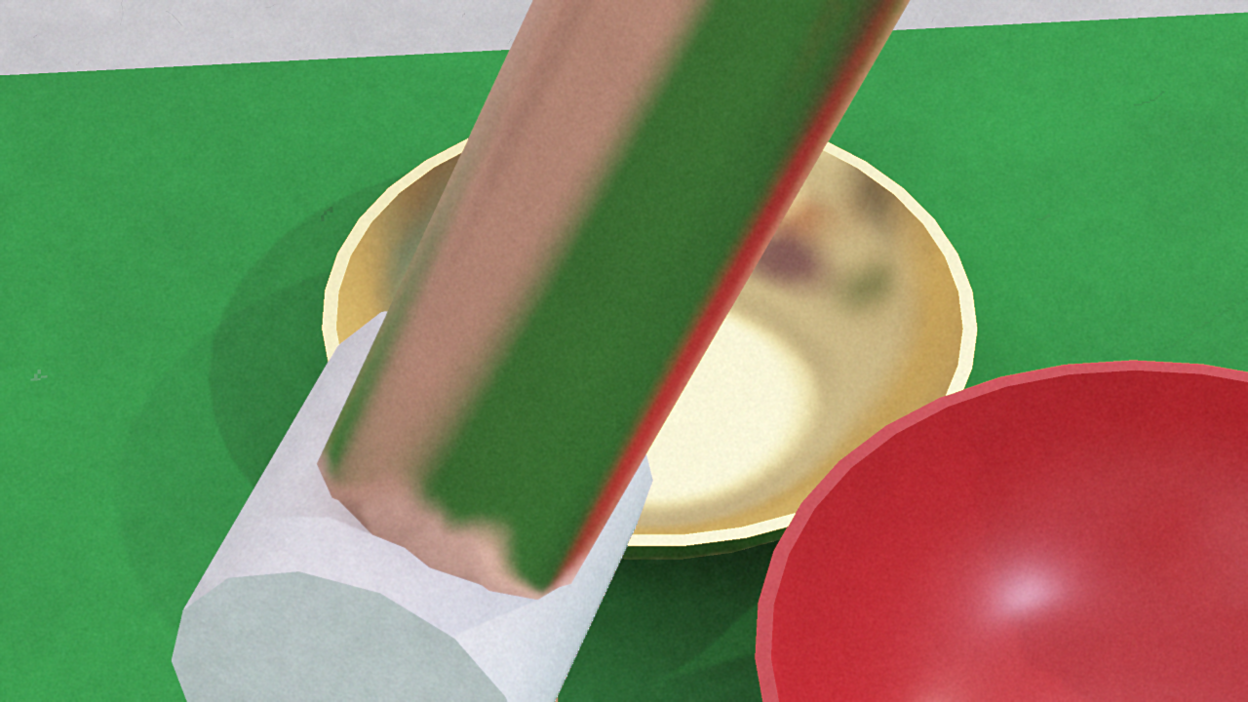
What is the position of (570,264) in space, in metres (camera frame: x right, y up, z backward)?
(-0.007, 0.011, -0.431)

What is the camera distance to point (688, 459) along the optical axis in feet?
2.494

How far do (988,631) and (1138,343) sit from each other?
0.109 metres

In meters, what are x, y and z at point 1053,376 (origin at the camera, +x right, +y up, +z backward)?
(0.088, -0.005, -0.712)

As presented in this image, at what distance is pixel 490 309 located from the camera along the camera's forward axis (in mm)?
443

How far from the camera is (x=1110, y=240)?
82.1cm

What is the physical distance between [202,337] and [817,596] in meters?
0.178

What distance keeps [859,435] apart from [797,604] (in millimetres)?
85

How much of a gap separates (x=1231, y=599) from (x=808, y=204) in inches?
5.60

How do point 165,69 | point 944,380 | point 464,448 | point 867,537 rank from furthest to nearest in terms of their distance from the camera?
point 165,69, point 944,380, point 867,537, point 464,448

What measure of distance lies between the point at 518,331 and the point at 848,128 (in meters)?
0.417

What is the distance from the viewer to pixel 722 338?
31.05 inches

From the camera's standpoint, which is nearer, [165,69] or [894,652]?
[894,652]

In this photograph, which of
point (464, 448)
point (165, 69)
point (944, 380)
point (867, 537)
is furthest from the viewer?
point (165, 69)

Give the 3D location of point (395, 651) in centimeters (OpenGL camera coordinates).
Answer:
(-3.1, -4.1, -47.9)

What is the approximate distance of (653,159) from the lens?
416 mm

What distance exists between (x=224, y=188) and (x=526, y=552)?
0.371 metres

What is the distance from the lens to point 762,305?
0.795m

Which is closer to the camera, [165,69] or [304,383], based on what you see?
[304,383]

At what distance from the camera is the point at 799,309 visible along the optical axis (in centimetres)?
79.2

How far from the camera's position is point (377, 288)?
77.3 cm

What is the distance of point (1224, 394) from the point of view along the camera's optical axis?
0.714 m

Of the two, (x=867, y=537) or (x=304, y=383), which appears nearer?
(x=867, y=537)
